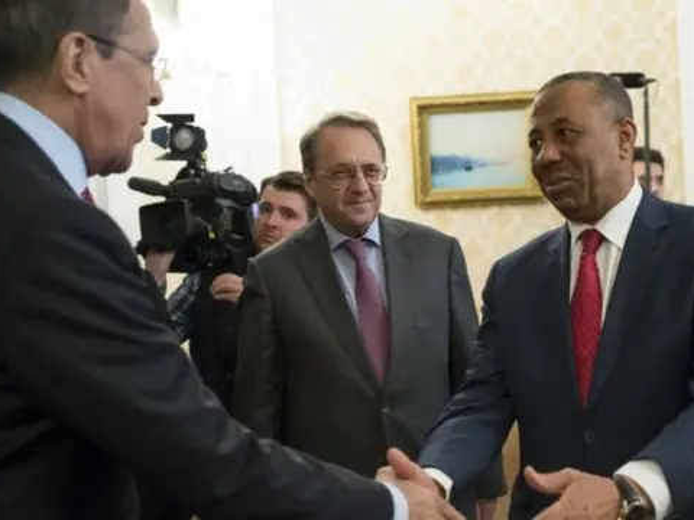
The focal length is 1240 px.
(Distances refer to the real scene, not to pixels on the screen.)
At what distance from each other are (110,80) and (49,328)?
14.3 inches

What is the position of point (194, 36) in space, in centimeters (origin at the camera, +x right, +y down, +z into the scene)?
(-63, -92, 511)

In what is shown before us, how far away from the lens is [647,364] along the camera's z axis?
6.57 ft

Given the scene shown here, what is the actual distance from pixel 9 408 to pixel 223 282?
5.84 feet

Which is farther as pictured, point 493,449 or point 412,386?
point 412,386

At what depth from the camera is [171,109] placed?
184 inches

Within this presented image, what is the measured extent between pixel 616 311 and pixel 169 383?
85 cm

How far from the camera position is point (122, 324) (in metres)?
1.45

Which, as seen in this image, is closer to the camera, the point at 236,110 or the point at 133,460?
the point at 133,460

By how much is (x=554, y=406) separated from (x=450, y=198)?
3222 mm

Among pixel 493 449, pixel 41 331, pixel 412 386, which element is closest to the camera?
pixel 41 331

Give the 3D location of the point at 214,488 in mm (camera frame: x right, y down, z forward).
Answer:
(-163, 283, 1532)

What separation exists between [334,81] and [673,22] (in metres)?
1.45

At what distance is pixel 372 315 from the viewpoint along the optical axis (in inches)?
113

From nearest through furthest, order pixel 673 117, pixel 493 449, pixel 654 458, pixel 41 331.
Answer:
pixel 41 331 < pixel 654 458 < pixel 493 449 < pixel 673 117

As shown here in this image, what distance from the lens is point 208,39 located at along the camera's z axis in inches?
204

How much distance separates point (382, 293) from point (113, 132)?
4.53 feet

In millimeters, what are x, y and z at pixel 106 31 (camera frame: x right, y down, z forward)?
(-304, -289, 1569)

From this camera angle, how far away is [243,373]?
289 cm

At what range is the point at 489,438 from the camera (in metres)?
2.24

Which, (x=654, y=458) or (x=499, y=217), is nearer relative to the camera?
(x=654, y=458)

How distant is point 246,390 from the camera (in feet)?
9.43

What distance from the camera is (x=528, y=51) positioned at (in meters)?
5.26
